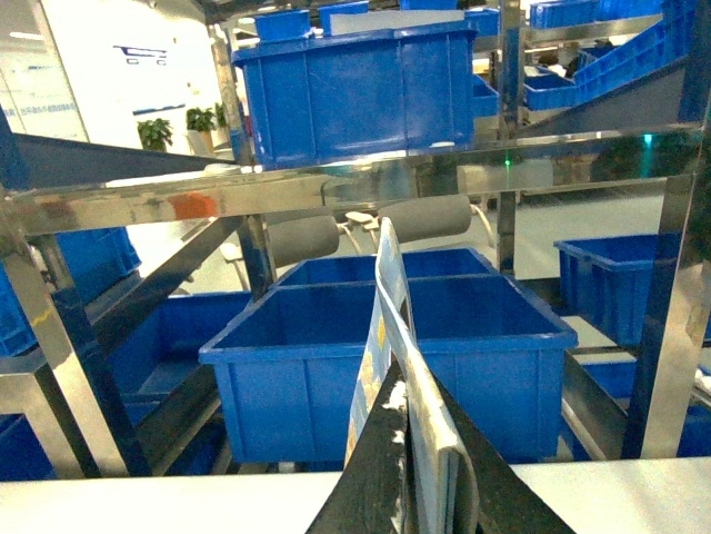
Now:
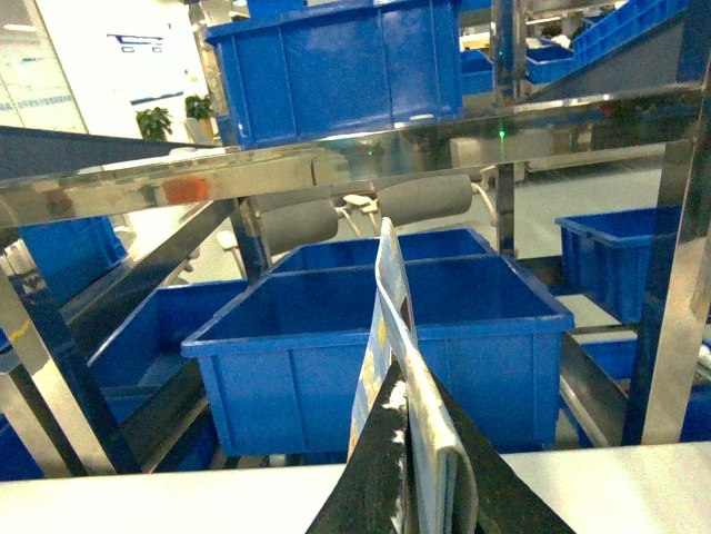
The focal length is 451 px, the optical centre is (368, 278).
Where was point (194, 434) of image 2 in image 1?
[199, 441]
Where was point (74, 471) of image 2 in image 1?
[88, 473]
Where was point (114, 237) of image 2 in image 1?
[130, 246]
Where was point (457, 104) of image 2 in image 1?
[468, 130]
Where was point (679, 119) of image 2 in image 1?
[680, 156]
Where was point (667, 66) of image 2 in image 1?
[668, 106]
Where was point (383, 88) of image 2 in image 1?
[400, 113]
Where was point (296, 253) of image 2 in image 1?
[301, 266]
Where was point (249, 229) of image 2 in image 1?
[255, 242]
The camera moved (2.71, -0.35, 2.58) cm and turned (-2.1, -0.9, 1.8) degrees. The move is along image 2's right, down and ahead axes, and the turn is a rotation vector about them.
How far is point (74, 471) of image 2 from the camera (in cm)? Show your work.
Match in image 1: (88, 473)
Lens distortion: small
With the camera's turn undone = (88, 473) rotated by (2.1, 0.9, -1.8) degrees = (108, 460)
Parallax in x = 108 - 74 = 34 px
Pixels from centre = 108 - 368 = -260 px
Depth = (focal length · move right - pixels from centre · move ahead) / parallax = (451 · 2.71 - (-260) · 2.58) / 34 = (1222.21 - (-670.8)) / 34 = 1893.01 / 34 = 55.7 cm
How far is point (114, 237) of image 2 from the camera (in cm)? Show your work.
Match in image 1: (130, 246)
Lens distortion: small
With the camera's turn undone = (130, 246) rotated by (2.1, 0.9, -1.8) degrees = (137, 237)
Parallax in x = 137 - 114 = 23 px
Pixels from centre = 137 - 368 = -231 px
Depth = (focal length · move right - pixels from centre · move ahead) / parallax = (451 · 2.71 - (-231) · 2.58) / 23 = (1222.21 - (-595.98)) / 23 = 1818.19 / 23 = 79.1 cm
